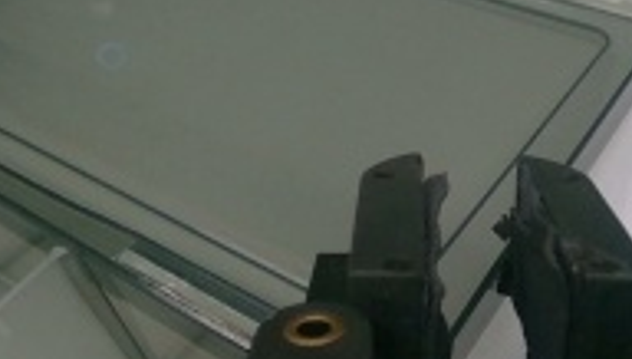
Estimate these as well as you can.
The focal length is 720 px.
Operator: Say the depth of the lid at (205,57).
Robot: roughly 0.19 metres
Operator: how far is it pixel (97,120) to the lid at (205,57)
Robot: roughly 0.03 metres
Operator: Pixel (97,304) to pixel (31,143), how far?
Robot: roughly 0.09 metres
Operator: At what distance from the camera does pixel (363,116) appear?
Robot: roughly 0.16 metres
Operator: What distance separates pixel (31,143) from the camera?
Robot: roughly 0.17 metres
